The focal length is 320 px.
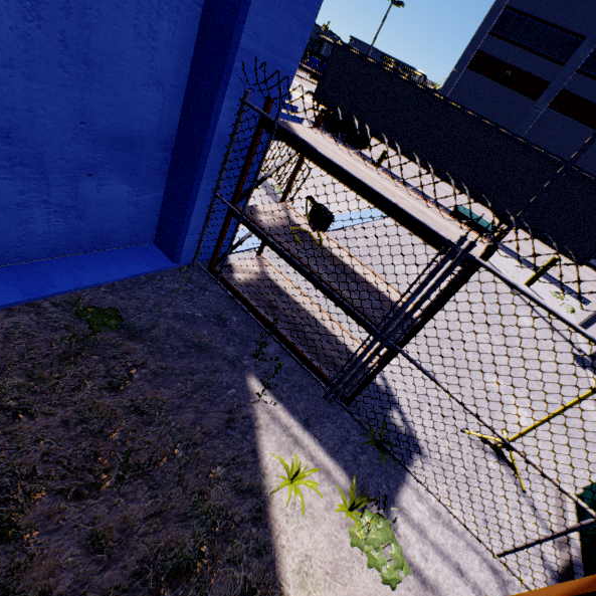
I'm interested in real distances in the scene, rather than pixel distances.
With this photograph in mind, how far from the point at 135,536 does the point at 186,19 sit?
13.5 ft

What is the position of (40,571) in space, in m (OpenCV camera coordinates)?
(-1.47, 1.56, 1.80)

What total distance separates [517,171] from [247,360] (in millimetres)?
15464

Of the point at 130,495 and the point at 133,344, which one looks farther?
the point at 133,344

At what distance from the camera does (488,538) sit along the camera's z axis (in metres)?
3.27

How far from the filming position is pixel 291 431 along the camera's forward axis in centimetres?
318

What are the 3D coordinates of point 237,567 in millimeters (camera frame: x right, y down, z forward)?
(-418, 1855, 2208)

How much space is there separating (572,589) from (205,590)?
2575 millimetres

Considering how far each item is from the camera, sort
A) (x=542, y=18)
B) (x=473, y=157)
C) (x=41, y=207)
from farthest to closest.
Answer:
(x=542, y=18), (x=473, y=157), (x=41, y=207)

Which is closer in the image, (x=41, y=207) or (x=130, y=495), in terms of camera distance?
(x=130, y=495)

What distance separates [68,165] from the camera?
2.91 metres

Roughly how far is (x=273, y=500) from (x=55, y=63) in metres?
3.80

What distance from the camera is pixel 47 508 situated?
2.00m

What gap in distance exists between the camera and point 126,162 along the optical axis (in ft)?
10.8

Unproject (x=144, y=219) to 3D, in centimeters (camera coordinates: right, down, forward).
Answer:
(-192, -97, 395)

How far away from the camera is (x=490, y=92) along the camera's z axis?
30107mm

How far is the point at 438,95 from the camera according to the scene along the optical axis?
14686mm

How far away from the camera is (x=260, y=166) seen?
3.31 meters

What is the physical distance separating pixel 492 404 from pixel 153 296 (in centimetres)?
520

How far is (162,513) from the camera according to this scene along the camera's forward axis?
2.24 meters

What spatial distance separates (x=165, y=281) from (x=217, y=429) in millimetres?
1980

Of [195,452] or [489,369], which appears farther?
[489,369]

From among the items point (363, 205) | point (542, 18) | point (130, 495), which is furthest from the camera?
point (542, 18)
